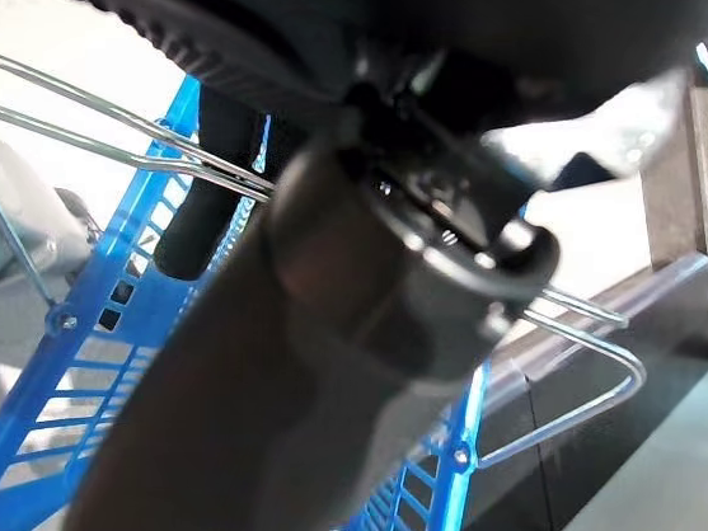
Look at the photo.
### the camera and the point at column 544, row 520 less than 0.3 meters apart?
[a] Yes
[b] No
b

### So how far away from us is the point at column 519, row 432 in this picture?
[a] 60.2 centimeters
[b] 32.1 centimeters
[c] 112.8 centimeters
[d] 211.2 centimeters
a

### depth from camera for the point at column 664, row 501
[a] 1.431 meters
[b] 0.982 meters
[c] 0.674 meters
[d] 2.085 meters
c

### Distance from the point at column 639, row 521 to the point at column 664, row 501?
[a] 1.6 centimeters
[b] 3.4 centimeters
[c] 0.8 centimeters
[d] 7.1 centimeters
d

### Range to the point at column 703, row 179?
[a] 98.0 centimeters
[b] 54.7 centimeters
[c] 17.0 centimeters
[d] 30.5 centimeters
a

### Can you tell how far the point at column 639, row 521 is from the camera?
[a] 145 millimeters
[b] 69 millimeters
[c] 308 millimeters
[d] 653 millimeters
d

